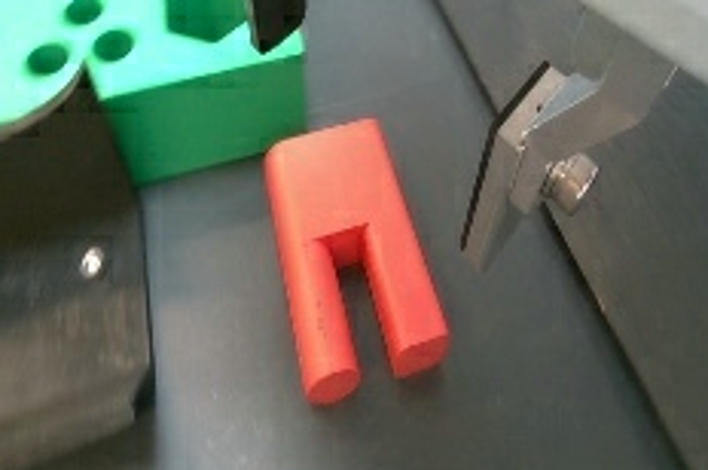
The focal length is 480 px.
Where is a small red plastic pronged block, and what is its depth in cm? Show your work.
Location: (337, 199)
Edge pixels: (284, 279), (417, 235)
Size in pixels = √((417 - 284)² + (279 - 235)²) = 140 px
Actual size ≈ 6.3 cm
Distance = focal length · actual size / size in pixels = 480 · 6.3 / 140 = 21.6 cm
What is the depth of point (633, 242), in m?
0.22
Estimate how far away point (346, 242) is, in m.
0.23
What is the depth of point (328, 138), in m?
0.25
